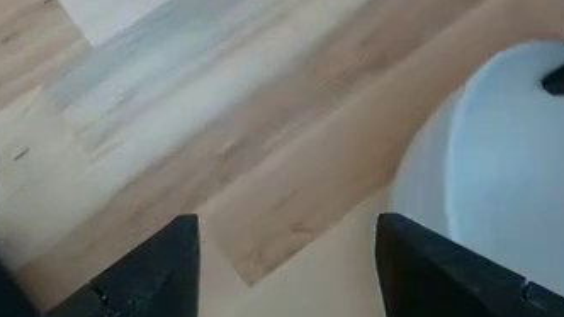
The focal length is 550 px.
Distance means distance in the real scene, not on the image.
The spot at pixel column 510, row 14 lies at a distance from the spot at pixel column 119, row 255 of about 0.228 metres.
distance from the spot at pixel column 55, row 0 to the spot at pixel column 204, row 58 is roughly 0.074 metres
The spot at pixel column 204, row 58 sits 0.257 metres from the camera.
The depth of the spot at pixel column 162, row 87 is 0.252 metres.
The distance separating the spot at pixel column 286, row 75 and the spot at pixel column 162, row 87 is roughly 0.059 metres.
